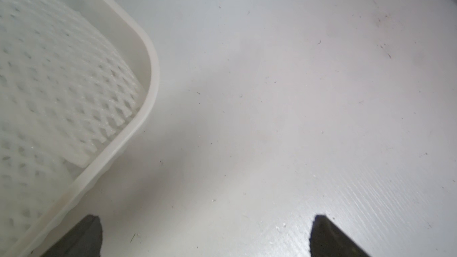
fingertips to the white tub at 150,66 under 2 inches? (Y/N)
N
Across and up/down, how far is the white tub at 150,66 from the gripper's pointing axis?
1.4 inches to the left and 1.6 inches up
